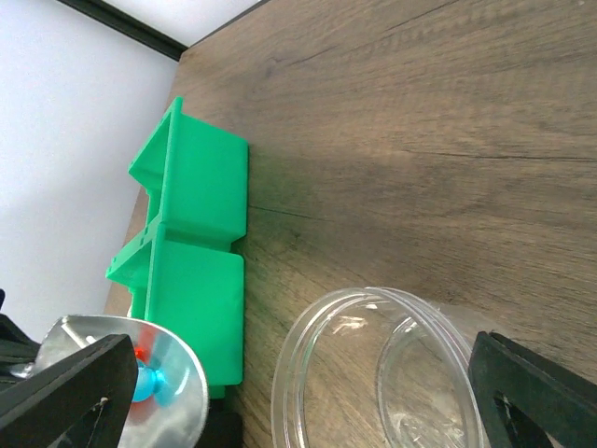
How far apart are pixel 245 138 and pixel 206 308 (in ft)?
0.59

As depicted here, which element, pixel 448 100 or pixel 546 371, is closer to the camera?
pixel 546 371

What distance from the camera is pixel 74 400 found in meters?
0.07

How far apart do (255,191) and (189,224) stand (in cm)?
7.1

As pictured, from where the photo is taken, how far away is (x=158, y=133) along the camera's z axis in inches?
13.45

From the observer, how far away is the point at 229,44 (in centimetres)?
48.2

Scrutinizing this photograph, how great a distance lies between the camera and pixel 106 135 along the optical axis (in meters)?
0.69

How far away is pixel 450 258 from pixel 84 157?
69.9cm

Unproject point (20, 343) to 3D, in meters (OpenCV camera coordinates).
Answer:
(-0.161, 0.069, 0.210)

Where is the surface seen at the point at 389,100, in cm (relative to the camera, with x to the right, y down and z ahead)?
(5.8, -7.7, 22.6)

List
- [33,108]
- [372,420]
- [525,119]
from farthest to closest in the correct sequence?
[33,108] > [372,420] > [525,119]

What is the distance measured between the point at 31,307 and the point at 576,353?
810 mm

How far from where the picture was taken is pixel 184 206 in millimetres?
287

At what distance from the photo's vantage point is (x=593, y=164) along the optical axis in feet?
0.44

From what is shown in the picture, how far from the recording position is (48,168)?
64.4cm

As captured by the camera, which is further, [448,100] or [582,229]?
[448,100]

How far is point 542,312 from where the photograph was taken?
0.14m

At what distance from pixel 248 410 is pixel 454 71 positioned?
257 mm

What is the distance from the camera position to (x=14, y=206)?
0.63m

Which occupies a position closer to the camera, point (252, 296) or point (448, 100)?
point (448, 100)

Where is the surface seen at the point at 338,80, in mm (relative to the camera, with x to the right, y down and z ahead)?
(31, -107, 272)

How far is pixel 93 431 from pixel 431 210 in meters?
0.16

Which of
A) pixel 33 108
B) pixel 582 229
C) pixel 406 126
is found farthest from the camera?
pixel 33 108
